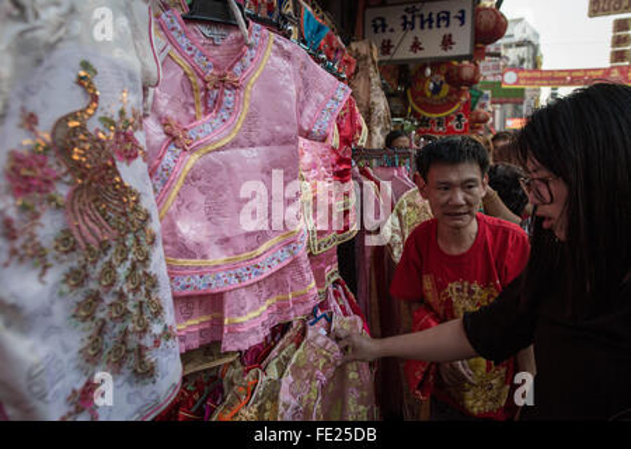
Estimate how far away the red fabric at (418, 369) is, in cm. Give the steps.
Edges: (425, 305), (417, 398)
Physical size ≈ 32.9 cm
Size in pixels = √((425 − 417)² + (398 − 305)²) = 93 px
Focal length ≈ 360 px
Distance from the camera = focal length × physical size ÷ size in pixels = 360 × 32.9 ÷ 93 = 127.4 cm
